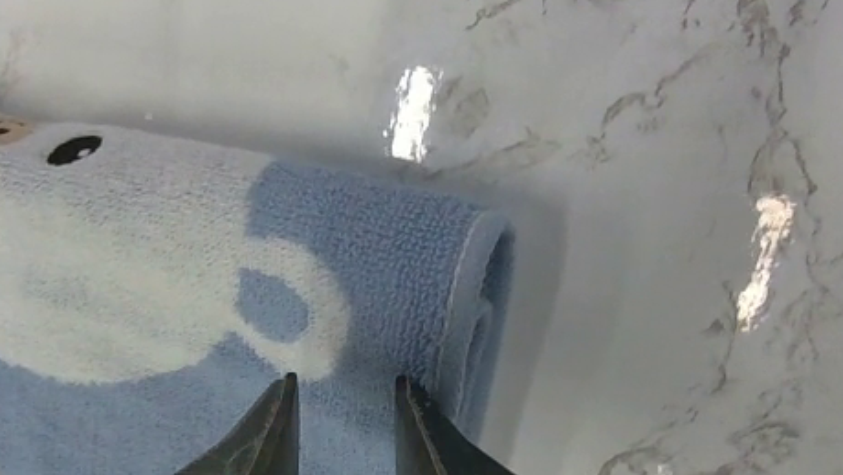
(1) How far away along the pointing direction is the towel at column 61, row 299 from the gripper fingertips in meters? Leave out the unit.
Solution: 0.046
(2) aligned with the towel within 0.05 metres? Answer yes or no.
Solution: No
